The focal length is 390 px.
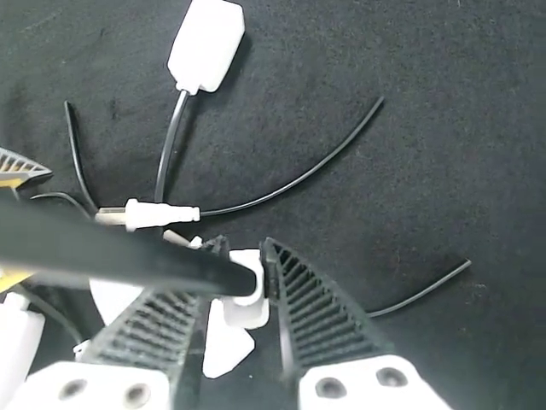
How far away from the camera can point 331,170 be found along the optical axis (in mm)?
222

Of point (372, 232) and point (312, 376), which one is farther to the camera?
point (372, 232)

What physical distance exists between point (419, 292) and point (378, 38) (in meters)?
0.151

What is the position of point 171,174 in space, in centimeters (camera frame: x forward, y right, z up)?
(22.8, -5.6, 1.5)

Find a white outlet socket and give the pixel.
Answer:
[241,303]

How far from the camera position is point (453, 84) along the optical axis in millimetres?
228

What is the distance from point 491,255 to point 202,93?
0.187m

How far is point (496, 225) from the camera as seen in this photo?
21.0 cm

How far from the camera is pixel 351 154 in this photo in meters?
0.224

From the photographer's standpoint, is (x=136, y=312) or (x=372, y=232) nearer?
(x=136, y=312)

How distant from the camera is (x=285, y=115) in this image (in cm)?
23.1

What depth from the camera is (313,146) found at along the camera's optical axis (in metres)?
0.226

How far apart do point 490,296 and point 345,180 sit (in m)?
0.096

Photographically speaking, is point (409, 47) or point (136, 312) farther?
point (409, 47)

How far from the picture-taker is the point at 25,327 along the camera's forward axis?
204 mm

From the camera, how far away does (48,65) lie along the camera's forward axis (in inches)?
9.77

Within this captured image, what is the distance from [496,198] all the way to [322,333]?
0.170m

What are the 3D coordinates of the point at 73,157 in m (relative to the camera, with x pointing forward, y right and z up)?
(0.233, -0.116, 0.025)
